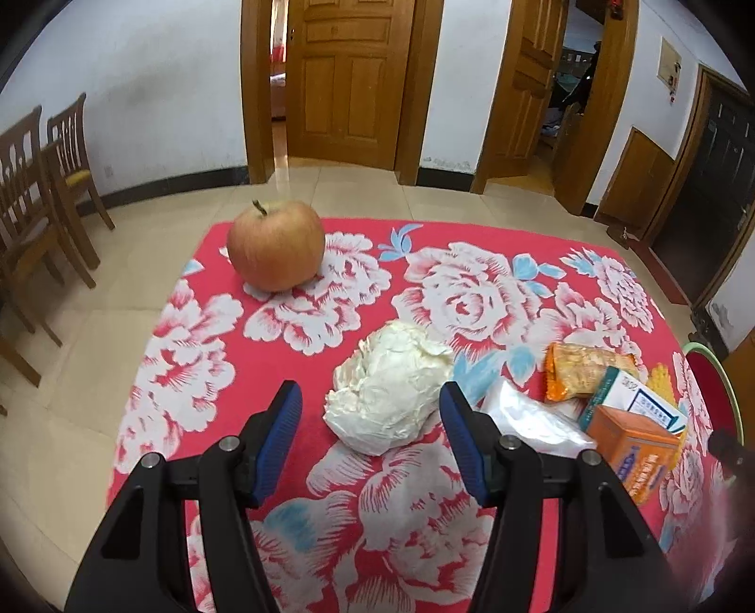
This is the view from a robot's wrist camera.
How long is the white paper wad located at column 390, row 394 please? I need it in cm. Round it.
7

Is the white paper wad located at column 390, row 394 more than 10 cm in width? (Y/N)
N

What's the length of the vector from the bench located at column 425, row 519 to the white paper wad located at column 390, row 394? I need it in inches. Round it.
3

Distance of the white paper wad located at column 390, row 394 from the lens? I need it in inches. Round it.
5

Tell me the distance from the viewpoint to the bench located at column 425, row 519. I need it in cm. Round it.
12

